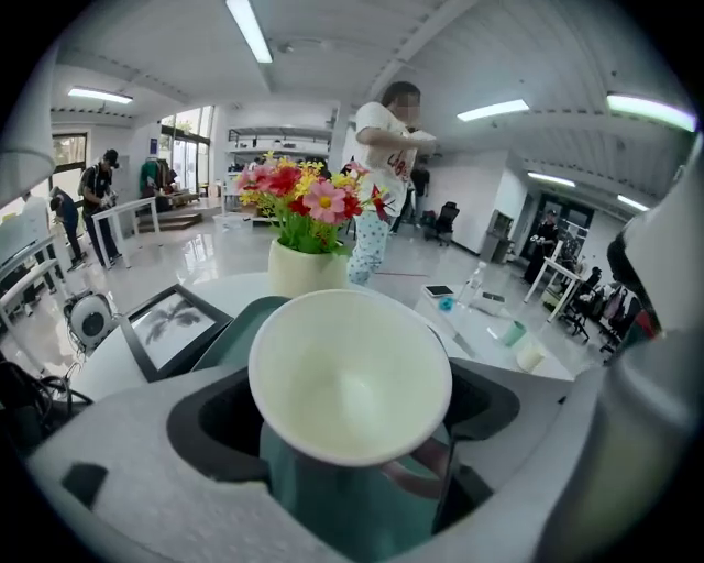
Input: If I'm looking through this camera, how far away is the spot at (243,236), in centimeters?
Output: 228.8
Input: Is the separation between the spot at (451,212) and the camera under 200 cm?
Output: no
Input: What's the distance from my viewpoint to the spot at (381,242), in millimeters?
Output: 888
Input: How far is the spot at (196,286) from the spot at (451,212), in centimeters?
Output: 465.9
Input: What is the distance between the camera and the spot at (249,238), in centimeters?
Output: 227.2
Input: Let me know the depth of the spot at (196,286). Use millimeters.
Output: 200
